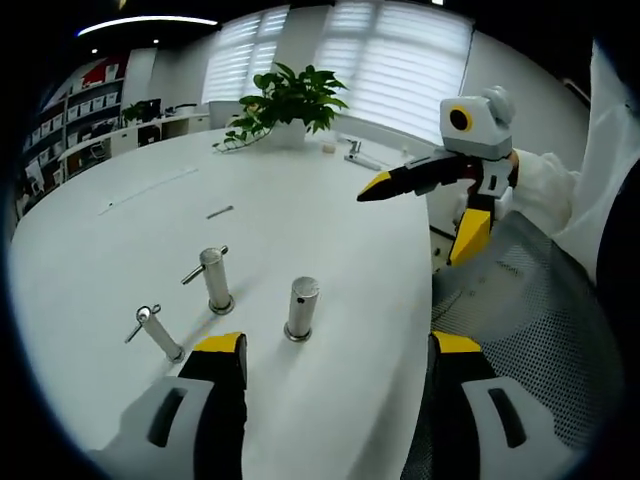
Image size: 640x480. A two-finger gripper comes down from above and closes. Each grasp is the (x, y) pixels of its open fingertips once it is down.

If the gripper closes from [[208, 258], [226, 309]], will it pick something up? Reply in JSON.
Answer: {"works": true}

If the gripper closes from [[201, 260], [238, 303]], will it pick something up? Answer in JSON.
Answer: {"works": true}

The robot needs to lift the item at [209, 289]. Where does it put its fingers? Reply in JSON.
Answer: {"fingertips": [[180, 302], [237, 267]]}

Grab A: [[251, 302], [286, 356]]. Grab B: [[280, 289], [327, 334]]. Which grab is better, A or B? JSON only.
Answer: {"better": "B", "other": "misses"}

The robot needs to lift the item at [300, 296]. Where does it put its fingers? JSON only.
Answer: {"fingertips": [[276, 304], [326, 314]]}

